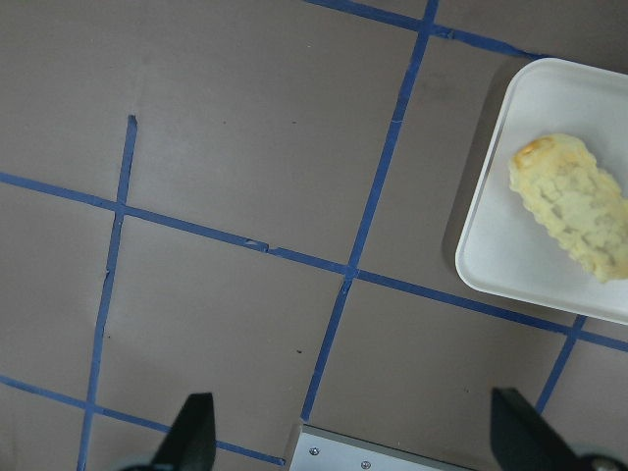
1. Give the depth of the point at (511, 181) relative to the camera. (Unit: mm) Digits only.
409
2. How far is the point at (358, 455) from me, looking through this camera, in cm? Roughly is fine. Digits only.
51
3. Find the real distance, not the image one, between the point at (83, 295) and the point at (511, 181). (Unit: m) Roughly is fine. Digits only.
0.45
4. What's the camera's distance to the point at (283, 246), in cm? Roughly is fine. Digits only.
47
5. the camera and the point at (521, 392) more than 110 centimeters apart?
No.
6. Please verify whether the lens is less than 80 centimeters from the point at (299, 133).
Yes.
